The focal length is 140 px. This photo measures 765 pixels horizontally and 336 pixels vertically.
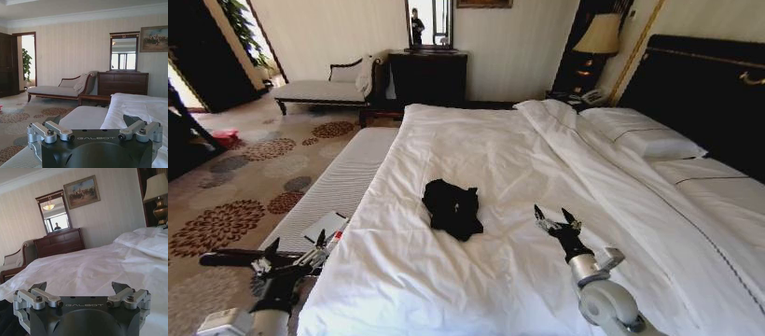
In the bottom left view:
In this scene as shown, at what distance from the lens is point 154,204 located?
311.7 cm

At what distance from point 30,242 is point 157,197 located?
8.453ft

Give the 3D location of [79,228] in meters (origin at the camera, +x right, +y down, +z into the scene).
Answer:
(-0.103, -0.530, 3.084)

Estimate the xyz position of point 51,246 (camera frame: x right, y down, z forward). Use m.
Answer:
(-0.755, -0.127, 3.179)

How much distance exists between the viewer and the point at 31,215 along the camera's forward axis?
3.543m

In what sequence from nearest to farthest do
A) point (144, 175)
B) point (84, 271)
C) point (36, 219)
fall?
point (84, 271)
point (144, 175)
point (36, 219)

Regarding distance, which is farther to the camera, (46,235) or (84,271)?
(46,235)

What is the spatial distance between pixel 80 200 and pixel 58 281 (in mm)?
3002

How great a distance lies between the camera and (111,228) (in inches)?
138.14

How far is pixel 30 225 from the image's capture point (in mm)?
3598

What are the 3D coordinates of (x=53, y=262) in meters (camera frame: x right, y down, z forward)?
(-0.285, 0.097, 1.271)

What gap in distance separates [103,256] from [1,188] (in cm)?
375.2

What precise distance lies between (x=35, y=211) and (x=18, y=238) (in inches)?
35.93

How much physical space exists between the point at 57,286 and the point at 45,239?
8.548 feet

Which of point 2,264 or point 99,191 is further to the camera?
point 2,264

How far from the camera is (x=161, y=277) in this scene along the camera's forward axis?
22.26 inches

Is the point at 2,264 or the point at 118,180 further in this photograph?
the point at 2,264

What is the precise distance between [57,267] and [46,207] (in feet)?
9.125

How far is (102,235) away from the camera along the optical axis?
3.557m

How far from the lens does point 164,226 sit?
1.945 metres

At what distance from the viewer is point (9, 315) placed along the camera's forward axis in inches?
14.93

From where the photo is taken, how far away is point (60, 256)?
1.455 metres

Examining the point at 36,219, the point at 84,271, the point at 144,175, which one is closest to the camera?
the point at 84,271
